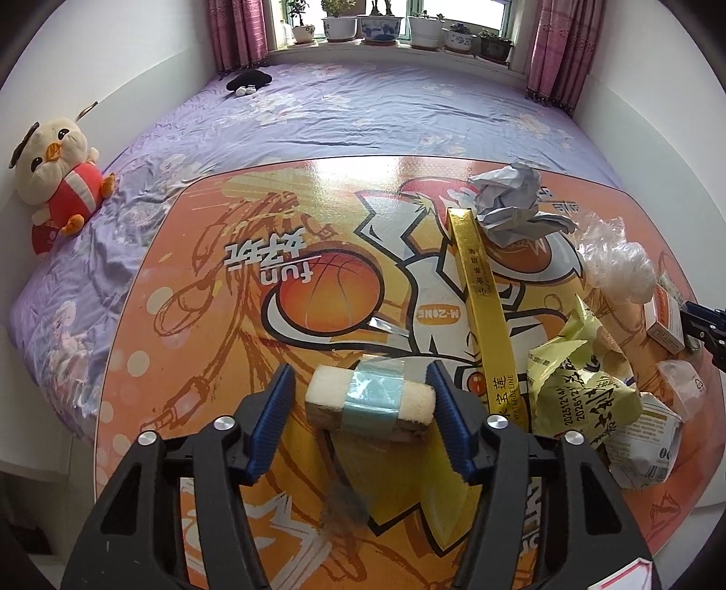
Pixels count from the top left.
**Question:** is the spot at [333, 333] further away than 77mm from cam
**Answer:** Yes

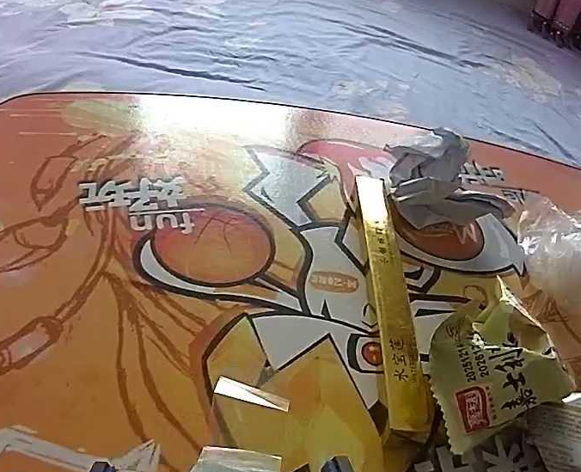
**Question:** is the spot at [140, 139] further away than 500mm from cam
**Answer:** No

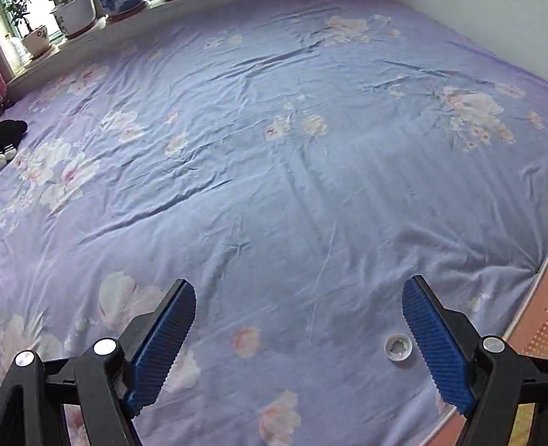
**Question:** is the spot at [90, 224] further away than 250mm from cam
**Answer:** Yes

